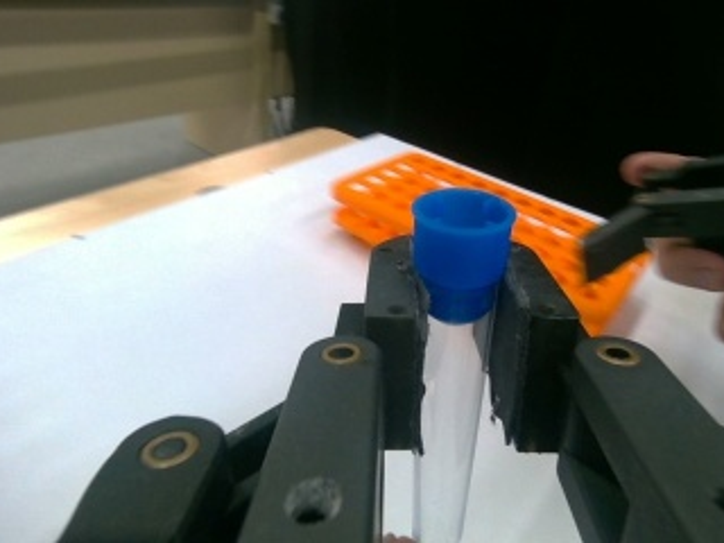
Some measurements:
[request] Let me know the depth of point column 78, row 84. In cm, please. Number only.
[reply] 144.4
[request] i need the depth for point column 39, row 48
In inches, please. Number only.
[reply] 52.7
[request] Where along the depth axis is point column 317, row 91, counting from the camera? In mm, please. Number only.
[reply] 1477
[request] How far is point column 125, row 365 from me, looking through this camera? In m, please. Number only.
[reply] 0.304
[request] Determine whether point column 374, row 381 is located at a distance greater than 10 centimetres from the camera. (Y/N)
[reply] N.
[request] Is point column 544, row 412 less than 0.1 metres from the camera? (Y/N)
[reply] Y.
